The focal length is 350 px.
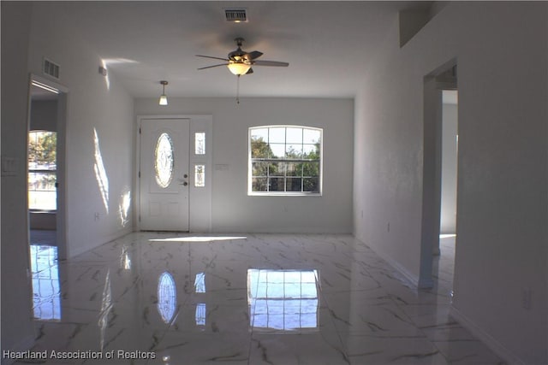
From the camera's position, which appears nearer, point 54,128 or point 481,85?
point 481,85

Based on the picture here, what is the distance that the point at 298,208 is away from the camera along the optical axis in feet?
22.0

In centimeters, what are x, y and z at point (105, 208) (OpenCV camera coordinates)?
(-261, 41, 546)

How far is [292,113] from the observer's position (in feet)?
22.0

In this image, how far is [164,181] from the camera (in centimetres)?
667

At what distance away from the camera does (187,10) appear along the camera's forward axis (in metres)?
3.71

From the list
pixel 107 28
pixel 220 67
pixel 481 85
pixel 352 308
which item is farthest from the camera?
pixel 220 67

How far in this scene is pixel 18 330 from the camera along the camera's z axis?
2.12 meters

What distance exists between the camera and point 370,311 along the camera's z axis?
289 cm

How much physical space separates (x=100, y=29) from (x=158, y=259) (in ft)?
9.55

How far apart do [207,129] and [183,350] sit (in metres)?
4.92

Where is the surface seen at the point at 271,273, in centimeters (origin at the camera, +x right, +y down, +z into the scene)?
(-3, 102, 394)

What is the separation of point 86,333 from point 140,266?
1763mm

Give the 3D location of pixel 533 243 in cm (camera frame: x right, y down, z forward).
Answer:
(142, 33, 193)

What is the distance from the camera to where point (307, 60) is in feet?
16.3

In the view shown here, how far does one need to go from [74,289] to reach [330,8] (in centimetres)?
380

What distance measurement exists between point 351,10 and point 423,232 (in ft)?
7.91

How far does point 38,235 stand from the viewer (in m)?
6.14

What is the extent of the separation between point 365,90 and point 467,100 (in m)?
3.13

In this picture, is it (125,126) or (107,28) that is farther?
(125,126)

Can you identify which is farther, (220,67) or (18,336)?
(220,67)

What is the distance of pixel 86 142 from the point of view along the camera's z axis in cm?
481

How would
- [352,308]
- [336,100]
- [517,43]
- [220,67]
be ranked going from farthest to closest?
[336,100] → [220,67] → [352,308] → [517,43]
